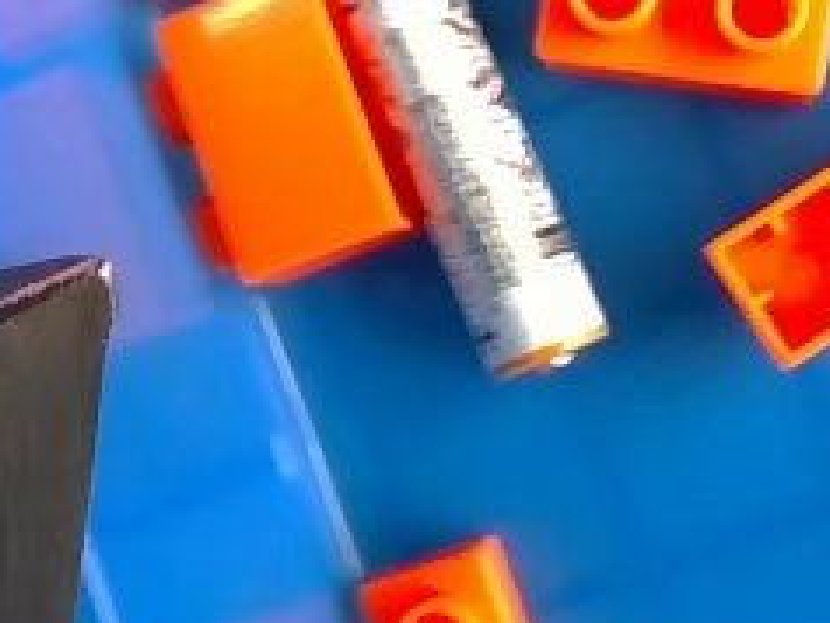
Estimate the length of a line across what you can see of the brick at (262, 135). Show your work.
Actual size ≈ 2.0 cm
Opposite edges: (197, 162), (359, 95)
Size in pixels = √((359 − 197)² + (162 − 95)²) = 175 px
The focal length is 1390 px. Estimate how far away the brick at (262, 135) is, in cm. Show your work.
Depth = focal length × actual size ÷ size in pixels = 1390 × 2.0 ÷ 175 = 15.9 cm
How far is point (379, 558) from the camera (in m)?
0.157
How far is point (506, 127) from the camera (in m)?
0.146
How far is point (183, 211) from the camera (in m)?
0.154
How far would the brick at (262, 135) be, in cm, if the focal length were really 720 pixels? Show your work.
Depth = focal length × actual size ÷ size in pixels = 720 × 2.0 ÷ 175 = 8.2 cm
